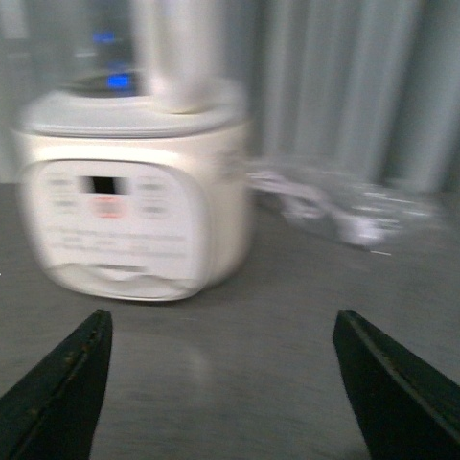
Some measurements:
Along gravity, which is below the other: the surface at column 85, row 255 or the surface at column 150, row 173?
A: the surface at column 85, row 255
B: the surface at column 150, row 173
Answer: A
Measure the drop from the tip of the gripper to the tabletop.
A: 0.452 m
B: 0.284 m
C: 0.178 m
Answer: C
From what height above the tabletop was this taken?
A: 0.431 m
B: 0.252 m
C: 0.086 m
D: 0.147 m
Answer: B
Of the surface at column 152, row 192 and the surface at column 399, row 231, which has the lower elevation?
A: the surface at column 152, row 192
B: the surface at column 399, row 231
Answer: B
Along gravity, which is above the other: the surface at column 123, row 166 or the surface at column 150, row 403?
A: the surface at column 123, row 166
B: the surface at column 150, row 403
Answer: A
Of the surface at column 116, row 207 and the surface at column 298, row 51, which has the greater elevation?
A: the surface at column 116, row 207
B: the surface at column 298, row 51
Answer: B
